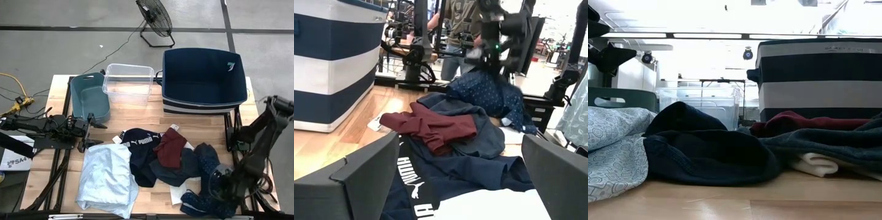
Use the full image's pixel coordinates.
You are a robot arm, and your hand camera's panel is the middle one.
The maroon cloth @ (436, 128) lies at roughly 0.44 m from the camera.
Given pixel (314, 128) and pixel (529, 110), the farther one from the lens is pixel (529, 110).
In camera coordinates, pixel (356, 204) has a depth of 0.06 m.
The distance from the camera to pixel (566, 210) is 0.07 m.
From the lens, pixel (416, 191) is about 0.29 m away.
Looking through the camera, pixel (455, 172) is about 0.35 m away.
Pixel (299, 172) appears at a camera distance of 0.32 m.
